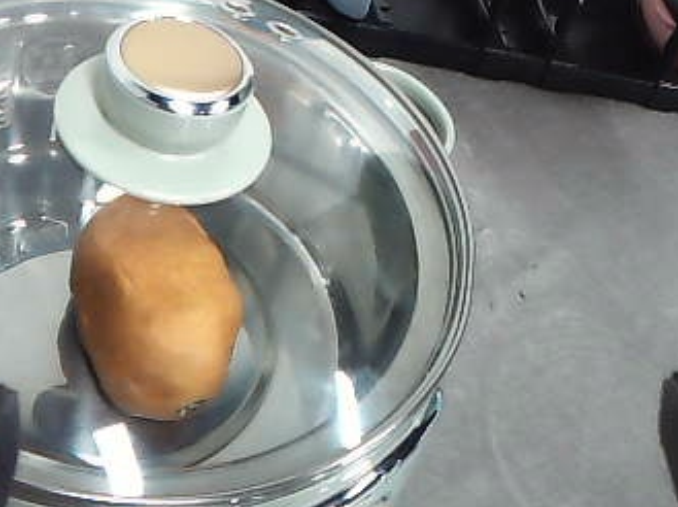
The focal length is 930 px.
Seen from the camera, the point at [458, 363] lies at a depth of 50.3 centimeters.
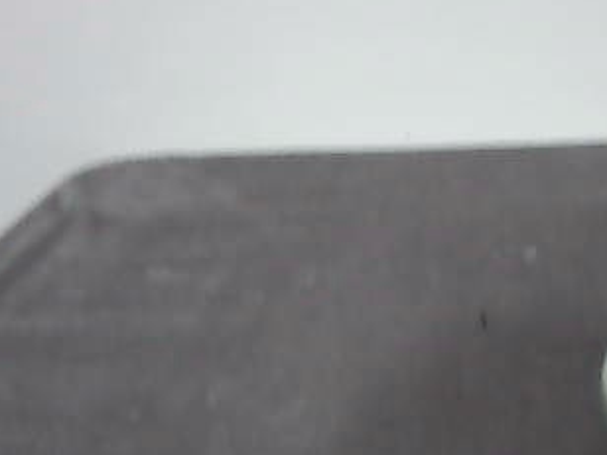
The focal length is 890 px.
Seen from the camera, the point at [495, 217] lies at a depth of 62.6 centimeters.
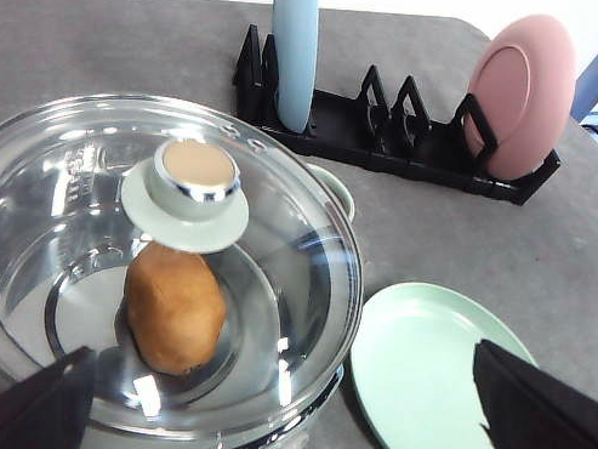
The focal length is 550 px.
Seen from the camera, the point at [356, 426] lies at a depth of 44.9 centimeters.
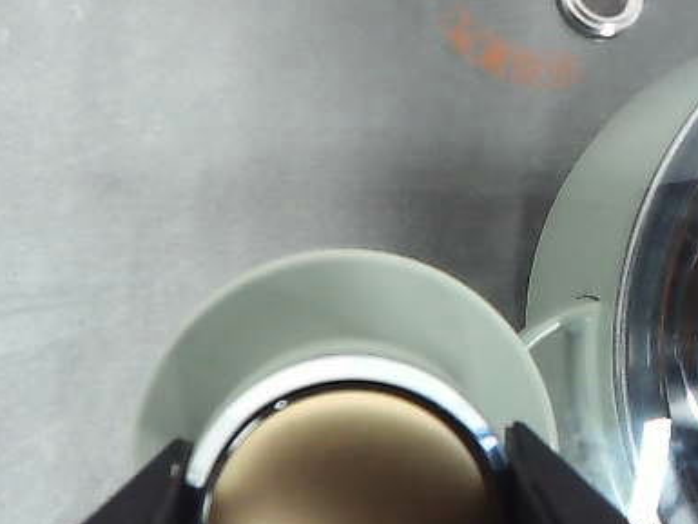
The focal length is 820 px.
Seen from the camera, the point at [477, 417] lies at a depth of 10.9 centimeters.
